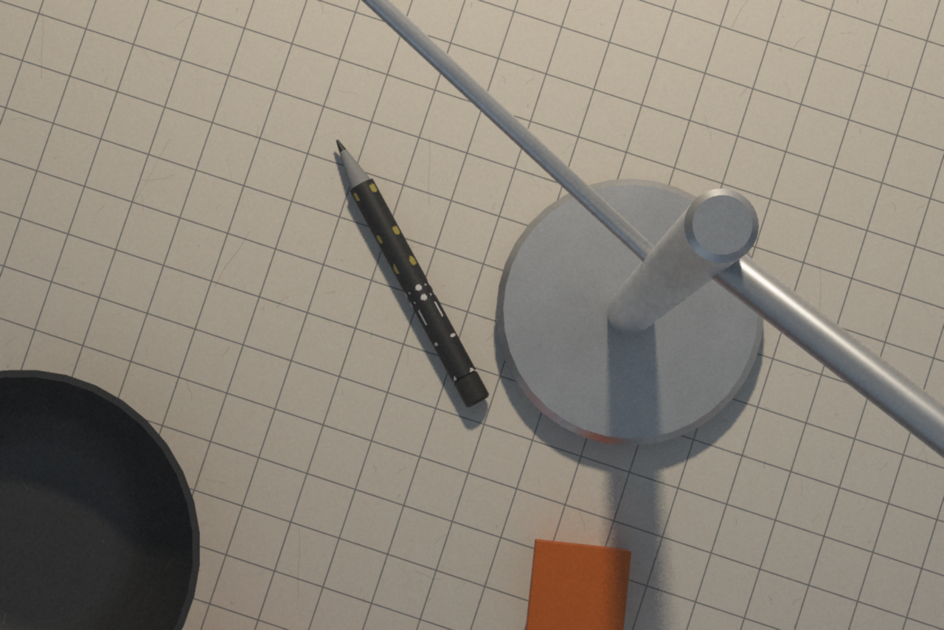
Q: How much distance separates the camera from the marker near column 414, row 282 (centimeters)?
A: The marker near column 414, row 282 appears at a camera distance of 84 centimeters.
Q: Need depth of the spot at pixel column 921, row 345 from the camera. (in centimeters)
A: The photo places the spot at pixel column 921, row 345 at a depth of 85 centimeters.
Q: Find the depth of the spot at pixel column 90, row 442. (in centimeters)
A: The spot at pixel column 90, row 442 is at a depth of 83 centimeters.
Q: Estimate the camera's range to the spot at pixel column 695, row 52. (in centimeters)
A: The depth of the spot at pixel column 695, row 52 is 85 centimeters.
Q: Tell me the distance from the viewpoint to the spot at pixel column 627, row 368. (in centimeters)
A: The photo places the spot at pixel column 627, row 368 at a depth of 83 centimeters.
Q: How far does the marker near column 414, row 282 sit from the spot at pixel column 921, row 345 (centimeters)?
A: The straight-line distance between the spot at pixel column 921, row 345 and the marker near column 414, row 282 is 22 centimeters.
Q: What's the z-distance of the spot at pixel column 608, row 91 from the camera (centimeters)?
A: The spot at pixel column 608, row 91 sits 85 centimeters from the camera.
